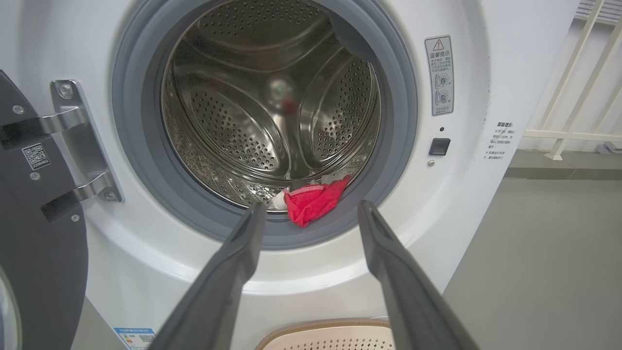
shallower of the point at 447,77 and the point at 143,231 - the point at 447,77
the point at 63,61 z-depth - 20.3 centimeters
the point at 70,249 depth estimate - 22.4 centimeters
distance the point at 143,231 to the point at 378,201 - 31.6 centimeters
